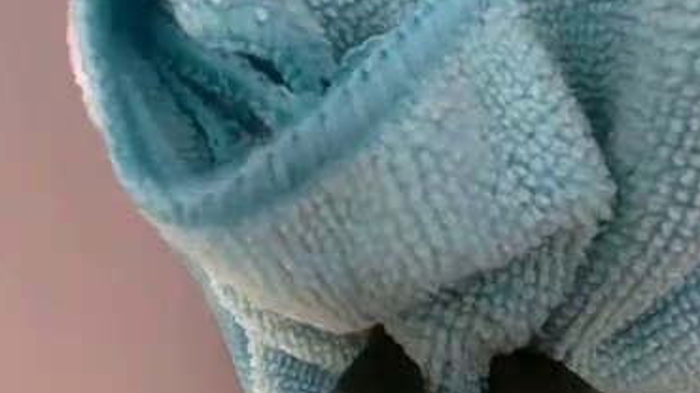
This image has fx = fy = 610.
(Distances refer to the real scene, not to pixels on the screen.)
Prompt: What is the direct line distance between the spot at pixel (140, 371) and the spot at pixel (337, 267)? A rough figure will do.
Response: Around 7 centimetres.

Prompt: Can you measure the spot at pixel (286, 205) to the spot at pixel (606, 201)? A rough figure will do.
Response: Around 4 centimetres.

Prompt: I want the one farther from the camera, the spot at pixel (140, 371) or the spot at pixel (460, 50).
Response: The spot at pixel (140, 371).

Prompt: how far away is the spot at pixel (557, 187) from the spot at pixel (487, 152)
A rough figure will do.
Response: Around 1 centimetre.

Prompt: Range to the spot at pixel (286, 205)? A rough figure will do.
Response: Around 8 centimetres.

